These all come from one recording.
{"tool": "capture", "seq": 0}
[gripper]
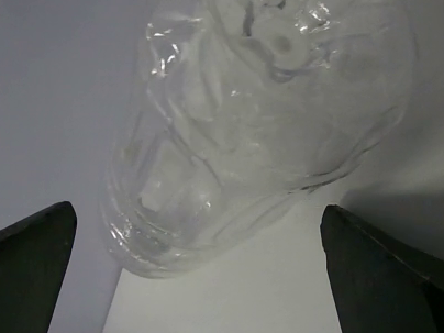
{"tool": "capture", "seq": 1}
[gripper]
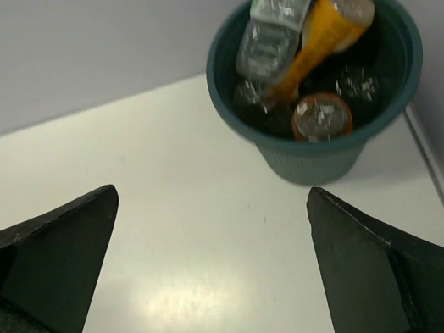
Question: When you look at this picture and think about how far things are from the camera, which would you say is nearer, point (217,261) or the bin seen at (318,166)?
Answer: the bin seen at (318,166)

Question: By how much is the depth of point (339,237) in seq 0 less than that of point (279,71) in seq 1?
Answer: 25.6cm

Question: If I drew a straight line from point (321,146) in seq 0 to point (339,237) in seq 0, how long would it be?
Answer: about 2.8cm

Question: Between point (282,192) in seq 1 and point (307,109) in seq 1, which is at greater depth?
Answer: point (282,192) in seq 1

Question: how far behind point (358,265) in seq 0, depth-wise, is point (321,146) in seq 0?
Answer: about 2.0cm

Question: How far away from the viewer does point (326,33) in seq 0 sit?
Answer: about 12.5cm

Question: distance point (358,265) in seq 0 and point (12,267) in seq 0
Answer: about 8.8cm

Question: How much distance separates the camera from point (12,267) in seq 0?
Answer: about 10.6cm

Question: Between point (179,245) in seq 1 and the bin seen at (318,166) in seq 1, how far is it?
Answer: about 27.9cm

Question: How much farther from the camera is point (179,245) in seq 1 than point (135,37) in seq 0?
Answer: 39.2cm

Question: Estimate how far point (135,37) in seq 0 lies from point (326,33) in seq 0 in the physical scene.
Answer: about 9.3cm

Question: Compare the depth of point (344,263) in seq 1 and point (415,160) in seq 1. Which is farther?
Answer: point (415,160) in seq 1

